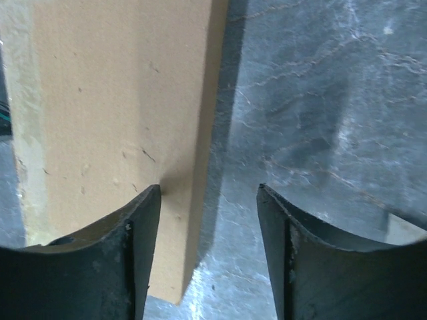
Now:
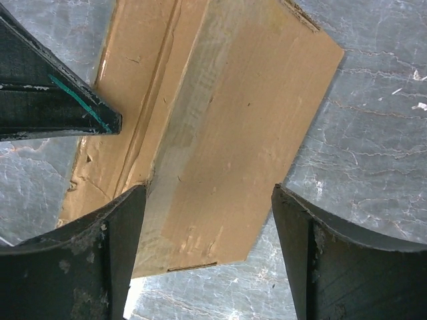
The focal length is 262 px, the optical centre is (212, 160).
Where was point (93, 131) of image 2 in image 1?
moved
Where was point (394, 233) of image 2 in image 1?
[336, 187]
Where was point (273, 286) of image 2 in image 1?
[213, 287]
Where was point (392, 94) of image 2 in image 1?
out of view
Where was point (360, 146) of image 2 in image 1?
[244, 75]
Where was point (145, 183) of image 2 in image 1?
moved
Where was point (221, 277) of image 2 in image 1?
hidden
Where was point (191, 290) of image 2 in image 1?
hidden
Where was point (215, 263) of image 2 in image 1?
hidden
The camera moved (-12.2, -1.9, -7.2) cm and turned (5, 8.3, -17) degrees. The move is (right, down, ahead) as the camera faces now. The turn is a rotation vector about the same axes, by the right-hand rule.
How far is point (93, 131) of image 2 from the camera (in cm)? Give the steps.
Same point in image 1: it moved, so can't triangulate
Depth ≈ 14.2 cm
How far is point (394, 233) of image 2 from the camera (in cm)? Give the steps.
Same point in image 1: (336, 187)
Lens distortion: small
Without the rotation = (336, 187) rotated by (-5, -8.3, 17) degrees = (279, 237)
Disparity in x = 279 − 394 = -115 px
Pixels from centre = 279 − 212 = 67 px
Depth = (focal length × move right − pixels from centre × move ahead) / disparity = (262 × (-12.2) − 67 × (-7.2)) / (-115) = (-3196.4 − (-482.4)) / (-115) = -2714 / (-115) = 23.6 cm
